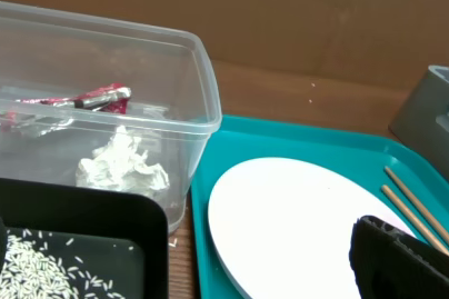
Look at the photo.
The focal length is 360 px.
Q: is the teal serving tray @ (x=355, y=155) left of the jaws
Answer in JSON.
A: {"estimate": false}
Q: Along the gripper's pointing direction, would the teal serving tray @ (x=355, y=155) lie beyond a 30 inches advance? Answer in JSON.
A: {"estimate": false}
